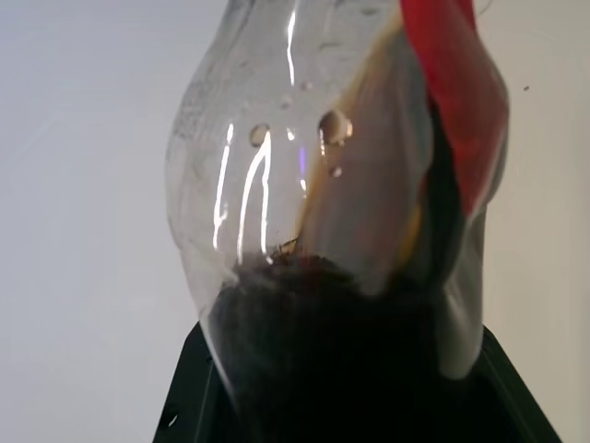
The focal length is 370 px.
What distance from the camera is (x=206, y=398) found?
0.214 feet

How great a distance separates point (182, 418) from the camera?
0.065 m

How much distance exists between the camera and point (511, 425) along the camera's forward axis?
0.065 metres

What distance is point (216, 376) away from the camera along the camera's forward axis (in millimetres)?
65

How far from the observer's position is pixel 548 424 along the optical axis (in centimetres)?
6.8

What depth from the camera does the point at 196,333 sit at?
71mm
